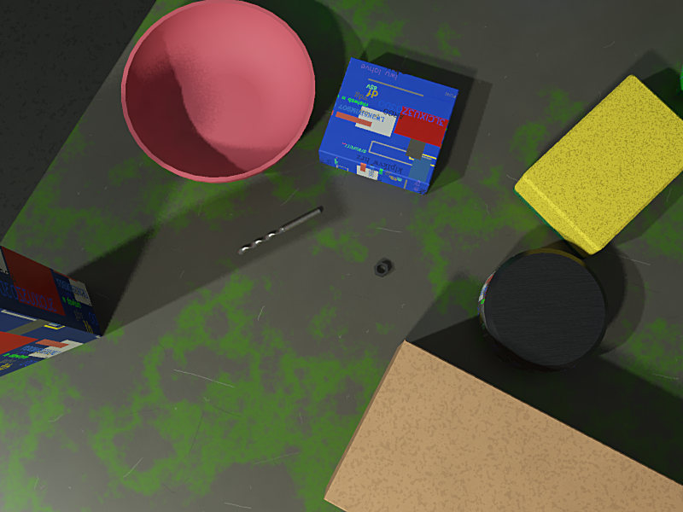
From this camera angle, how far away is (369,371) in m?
0.547

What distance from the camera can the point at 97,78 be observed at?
141.8 cm

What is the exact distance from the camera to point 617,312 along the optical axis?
55.4 centimetres

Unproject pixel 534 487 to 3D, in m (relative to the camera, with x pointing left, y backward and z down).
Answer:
(-0.117, -0.464, 0.140)

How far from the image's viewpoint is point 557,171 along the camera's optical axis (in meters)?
0.536

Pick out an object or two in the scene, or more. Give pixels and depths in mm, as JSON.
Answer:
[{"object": "box", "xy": [388, 125], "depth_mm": 552}, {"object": "bowl", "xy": [218, 90], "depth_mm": 583}]

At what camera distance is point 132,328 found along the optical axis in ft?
1.816

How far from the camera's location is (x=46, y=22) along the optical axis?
1.439 m

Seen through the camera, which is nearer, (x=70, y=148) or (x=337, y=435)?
(x=337, y=435)

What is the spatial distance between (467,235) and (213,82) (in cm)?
22.4

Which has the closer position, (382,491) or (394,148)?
(382,491)

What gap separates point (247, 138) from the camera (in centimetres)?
57.6

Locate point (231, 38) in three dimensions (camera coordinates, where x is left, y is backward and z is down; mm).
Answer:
(83, -581, -165)

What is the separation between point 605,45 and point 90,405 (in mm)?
470

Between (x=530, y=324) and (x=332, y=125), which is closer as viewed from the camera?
(x=530, y=324)

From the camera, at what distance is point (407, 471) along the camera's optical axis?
0.466 meters

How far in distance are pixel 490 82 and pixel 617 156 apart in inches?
4.46

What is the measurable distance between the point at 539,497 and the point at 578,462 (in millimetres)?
32
